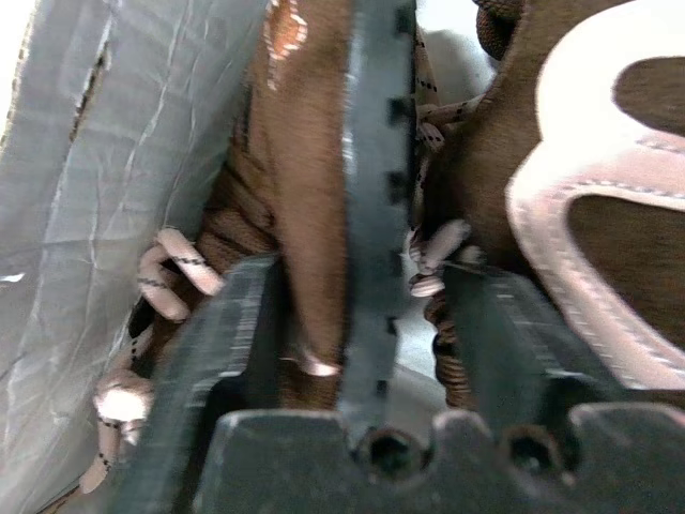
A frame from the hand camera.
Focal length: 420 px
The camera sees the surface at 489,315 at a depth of 0.080 metres.
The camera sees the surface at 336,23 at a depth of 0.079 metres.
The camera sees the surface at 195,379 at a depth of 0.061 metres.
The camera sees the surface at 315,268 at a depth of 0.090 metres.
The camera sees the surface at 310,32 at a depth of 0.083 metres.
